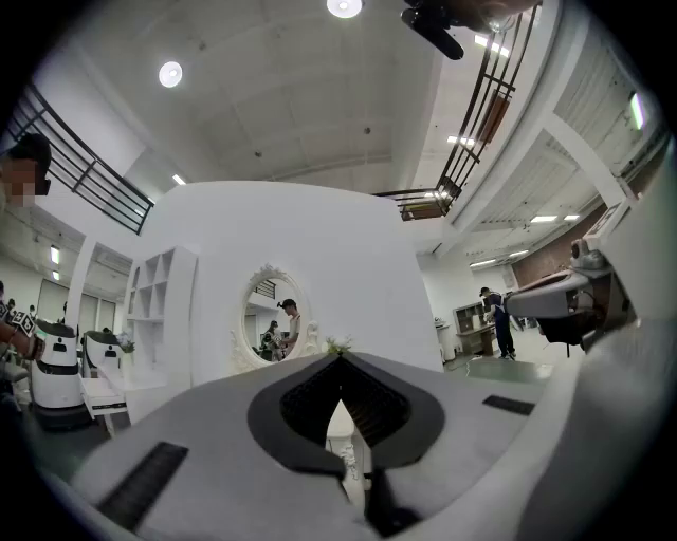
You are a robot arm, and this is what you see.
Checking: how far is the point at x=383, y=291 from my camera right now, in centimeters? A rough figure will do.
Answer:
101 centimeters.
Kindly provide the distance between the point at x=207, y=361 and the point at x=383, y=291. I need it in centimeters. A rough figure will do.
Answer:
141 centimeters.
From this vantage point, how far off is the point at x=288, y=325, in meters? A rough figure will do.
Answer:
0.99 meters.
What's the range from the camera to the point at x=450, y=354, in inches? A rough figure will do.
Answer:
131 inches.
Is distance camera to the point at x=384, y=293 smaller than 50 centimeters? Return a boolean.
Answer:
False
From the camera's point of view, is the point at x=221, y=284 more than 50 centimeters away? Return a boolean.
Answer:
True
